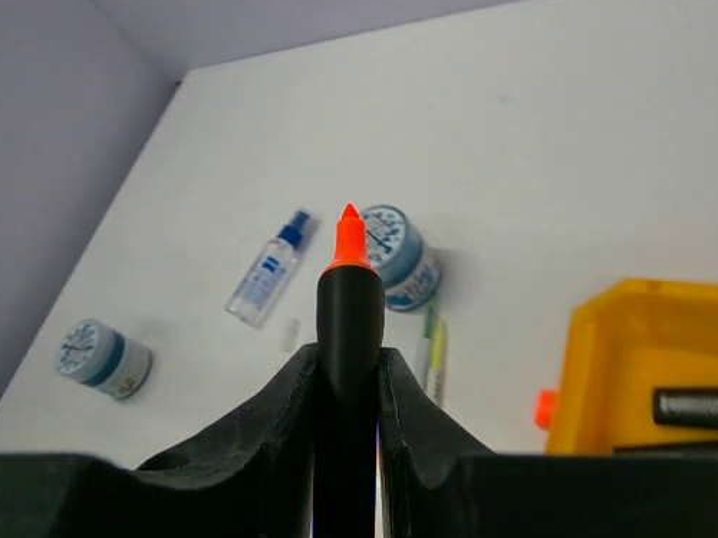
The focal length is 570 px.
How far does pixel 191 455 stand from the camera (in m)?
0.077

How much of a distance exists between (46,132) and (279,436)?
2.871 ft

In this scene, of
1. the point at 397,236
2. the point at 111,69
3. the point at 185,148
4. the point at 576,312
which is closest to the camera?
the point at 576,312

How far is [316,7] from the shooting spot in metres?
0.734

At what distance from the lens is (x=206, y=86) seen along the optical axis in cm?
88.9

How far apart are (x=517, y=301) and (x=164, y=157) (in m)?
0.603

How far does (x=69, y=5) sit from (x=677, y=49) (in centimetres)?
80.5

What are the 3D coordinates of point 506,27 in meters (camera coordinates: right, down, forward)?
(0.159, -0.260, 0.611)

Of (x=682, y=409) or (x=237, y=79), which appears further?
(x=237, y=79)

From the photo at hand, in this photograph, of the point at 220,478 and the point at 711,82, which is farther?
the point at 711,82

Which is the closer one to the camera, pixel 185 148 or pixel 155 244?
pixel 155 244

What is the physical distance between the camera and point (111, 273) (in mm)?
750

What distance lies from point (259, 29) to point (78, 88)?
29.0 centimetres

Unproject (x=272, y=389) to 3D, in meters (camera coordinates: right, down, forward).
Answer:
(-0.017, 0.024, 0.109)

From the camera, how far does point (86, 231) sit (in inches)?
34.09

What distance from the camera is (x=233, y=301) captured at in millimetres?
559

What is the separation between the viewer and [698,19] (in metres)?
0.491

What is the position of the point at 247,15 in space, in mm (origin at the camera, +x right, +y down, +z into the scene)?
(-153, -349, 787)

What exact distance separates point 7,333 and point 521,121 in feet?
2.353

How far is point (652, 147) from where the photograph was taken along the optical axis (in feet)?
1.475

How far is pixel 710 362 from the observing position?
1.140 feet

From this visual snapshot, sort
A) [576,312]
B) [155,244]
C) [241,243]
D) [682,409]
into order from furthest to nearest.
[155,244], [241,243], [576,312], [682,409]

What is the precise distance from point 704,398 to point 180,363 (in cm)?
47.6
